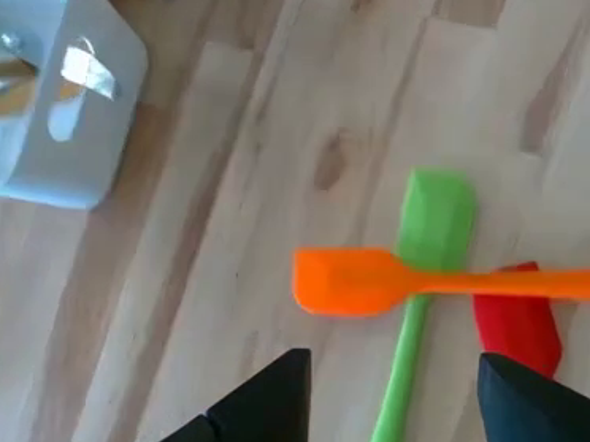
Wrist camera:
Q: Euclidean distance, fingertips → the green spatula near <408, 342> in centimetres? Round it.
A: 17
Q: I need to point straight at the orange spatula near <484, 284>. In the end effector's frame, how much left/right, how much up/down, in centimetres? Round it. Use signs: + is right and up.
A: +6, -3
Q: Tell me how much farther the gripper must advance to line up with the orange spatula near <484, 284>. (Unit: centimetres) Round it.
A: 16
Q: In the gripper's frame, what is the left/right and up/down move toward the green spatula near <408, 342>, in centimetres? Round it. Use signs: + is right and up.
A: +3, -7
